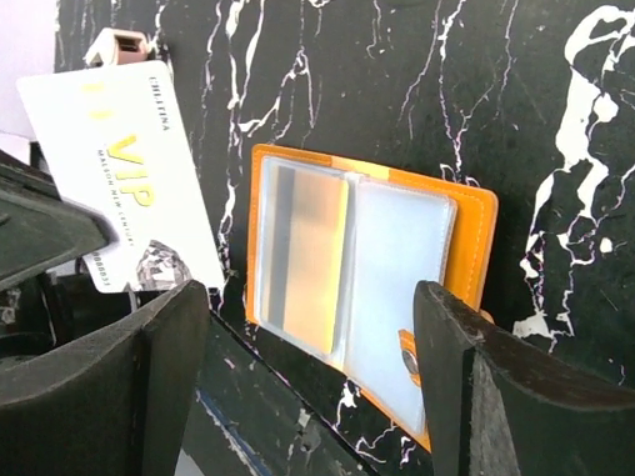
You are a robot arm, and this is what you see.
Determine whether the white credit card at (123, 186) or the surface at (511, 369) is closer to the camera. Answer: The surface at (511, 369).
Nearer to camera: the surface at (165, 44), or the surface at (536, 139)? Answer: The surface at (536, 139).
Let me know the depth of the surface at (595, 93). Answer: 16.7 cm.
Under 23 cm from the camera, the surface at (136, 447)? Answer: Yes.
How far is the surface at (171, 213) from me, looking through this camera? Answer: 19.4 cm.
From this vantage point, how far off is the surface at (578, 118)? Answer: 17.2 cm.
